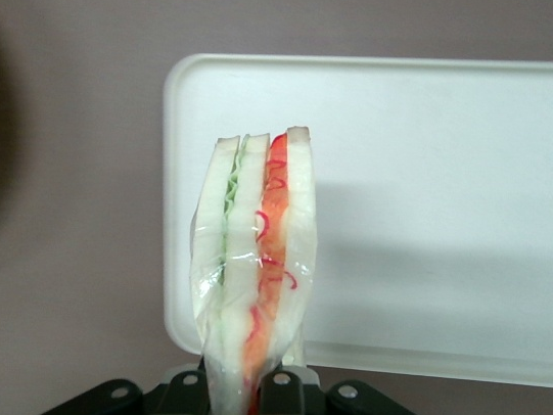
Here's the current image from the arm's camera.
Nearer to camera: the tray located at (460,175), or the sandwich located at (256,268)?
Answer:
the sandwich
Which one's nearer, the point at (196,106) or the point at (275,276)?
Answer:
the point at (275,276)
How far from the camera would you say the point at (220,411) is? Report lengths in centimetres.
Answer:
11.5 cm
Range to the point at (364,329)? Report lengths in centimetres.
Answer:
35.2 cm
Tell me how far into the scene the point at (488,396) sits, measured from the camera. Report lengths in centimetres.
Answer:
34.8 cm
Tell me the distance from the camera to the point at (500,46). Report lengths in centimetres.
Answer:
31.4 cm
